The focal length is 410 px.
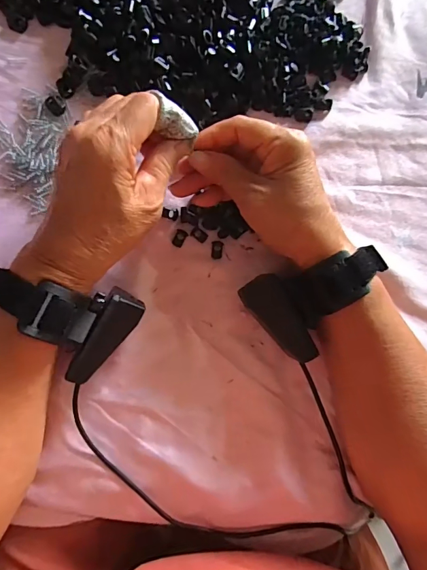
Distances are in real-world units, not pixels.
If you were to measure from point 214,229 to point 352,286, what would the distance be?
119 mm

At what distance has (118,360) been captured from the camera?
32.3 centimetres

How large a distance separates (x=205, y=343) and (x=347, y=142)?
0.704 feet

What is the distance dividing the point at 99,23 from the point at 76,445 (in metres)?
0.34

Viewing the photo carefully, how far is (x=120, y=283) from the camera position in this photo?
322 mm

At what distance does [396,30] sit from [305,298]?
274 millimetres

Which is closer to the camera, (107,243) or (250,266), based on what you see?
(107,243)

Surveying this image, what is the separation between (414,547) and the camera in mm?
290

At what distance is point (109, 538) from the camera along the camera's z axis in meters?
0.34

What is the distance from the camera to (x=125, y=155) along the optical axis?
23.9 centimetres

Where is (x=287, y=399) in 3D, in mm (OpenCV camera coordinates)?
(59, 90, 332)

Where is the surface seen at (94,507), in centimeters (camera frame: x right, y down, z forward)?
(-9.1, 16.8, 32.0)

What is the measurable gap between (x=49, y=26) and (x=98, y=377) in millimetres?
296

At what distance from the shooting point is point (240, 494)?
32.6cm

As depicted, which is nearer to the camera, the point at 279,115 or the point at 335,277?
the point at 335,277

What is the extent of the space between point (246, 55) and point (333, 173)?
0.12 m

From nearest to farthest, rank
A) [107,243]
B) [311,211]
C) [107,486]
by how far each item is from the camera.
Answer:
[107,243] → [311,211] → [107,486]

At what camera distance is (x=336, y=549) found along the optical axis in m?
0.37

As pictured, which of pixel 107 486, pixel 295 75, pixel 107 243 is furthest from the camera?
pixel 295 75

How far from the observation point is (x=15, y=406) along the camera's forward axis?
258mm

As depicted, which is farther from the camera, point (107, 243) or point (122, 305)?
point (122, 305)

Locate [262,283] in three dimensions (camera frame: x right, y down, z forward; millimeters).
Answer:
(37, -2, 315)

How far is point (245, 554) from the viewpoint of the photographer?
319 mm
